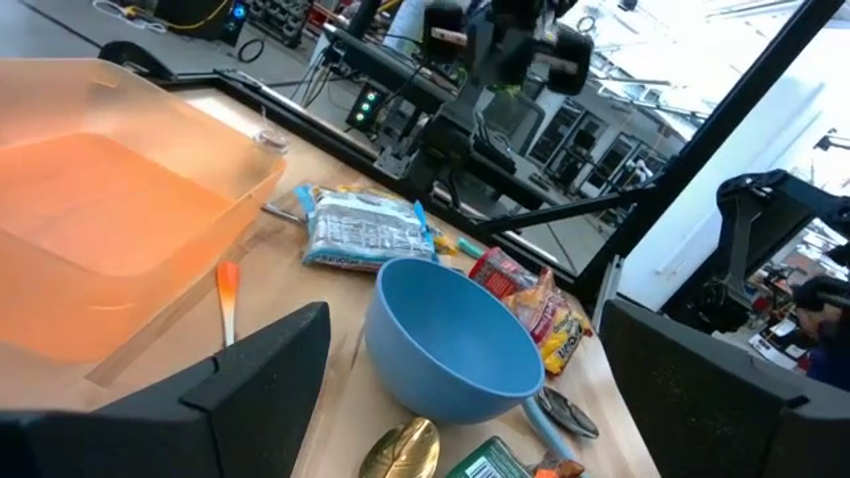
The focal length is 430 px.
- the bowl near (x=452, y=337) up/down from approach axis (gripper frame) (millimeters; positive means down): 164
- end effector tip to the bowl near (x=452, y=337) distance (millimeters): 298
